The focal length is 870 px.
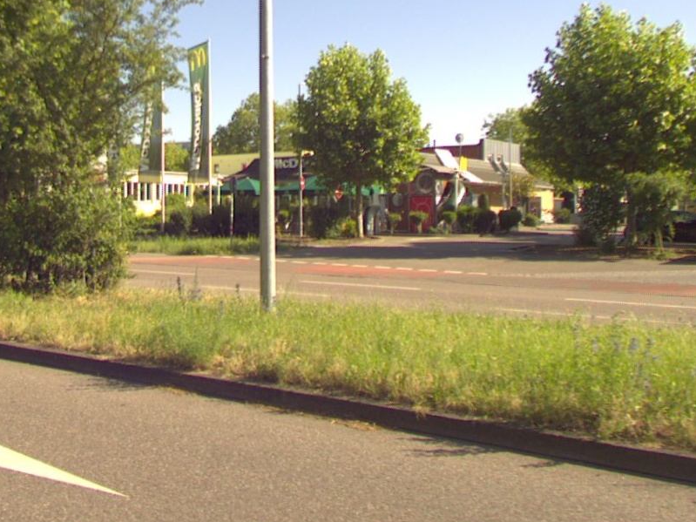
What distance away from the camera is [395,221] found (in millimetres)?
46107

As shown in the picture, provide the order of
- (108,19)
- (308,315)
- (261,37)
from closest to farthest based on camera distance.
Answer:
(308,315)
(261,37)
(108,19)

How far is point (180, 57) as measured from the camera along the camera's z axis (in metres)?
10.7

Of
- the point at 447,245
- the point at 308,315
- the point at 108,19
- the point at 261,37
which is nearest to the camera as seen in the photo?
the point at 308,315

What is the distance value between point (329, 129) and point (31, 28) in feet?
78.7

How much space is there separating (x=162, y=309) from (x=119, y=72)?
176 inches

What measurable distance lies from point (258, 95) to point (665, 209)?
72.4ft

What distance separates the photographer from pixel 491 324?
8115 mm

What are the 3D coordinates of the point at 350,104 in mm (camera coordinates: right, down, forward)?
(75, -5996, 34711)

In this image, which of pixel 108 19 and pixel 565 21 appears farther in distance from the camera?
pixel 565 21

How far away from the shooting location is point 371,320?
346 inches

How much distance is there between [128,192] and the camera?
10.9 metres

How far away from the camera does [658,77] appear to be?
29.6 metres

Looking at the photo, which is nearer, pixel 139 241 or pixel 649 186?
pixel 139 241

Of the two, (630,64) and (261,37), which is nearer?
(261,37)

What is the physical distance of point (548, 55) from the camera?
105 ft

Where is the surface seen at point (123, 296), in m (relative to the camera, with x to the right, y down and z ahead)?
(-2.72, 0.45, 10.36)

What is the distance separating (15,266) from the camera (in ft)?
39.9

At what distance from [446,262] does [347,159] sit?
1055 centimetres

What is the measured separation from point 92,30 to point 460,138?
200ft

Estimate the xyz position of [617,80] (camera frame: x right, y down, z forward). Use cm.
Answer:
(844, -570, 2999)

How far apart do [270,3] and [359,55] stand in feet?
89.5

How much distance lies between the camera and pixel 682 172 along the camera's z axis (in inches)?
1185
